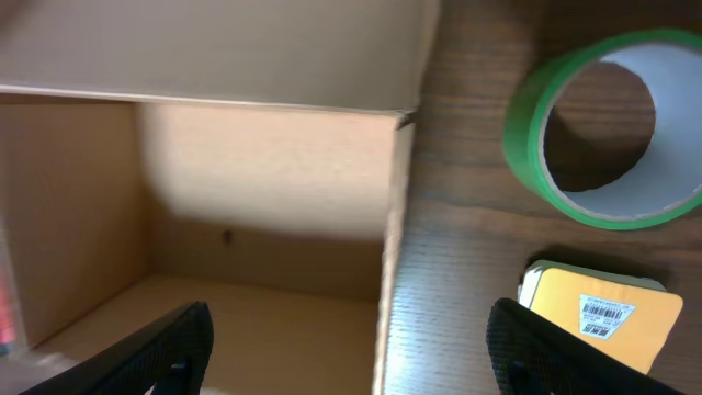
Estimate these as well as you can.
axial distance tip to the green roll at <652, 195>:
9.2 centimeters
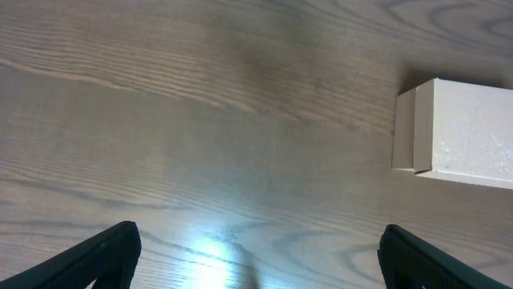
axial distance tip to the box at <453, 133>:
26.4 centimeters
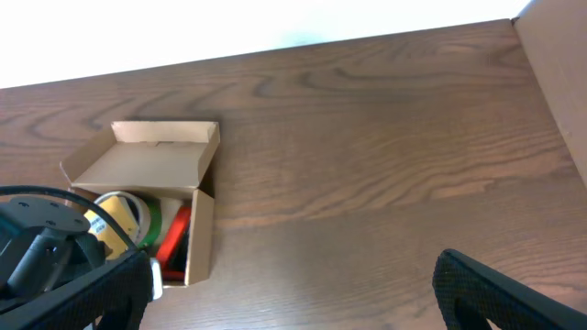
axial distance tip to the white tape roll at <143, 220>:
29.9 centimeters
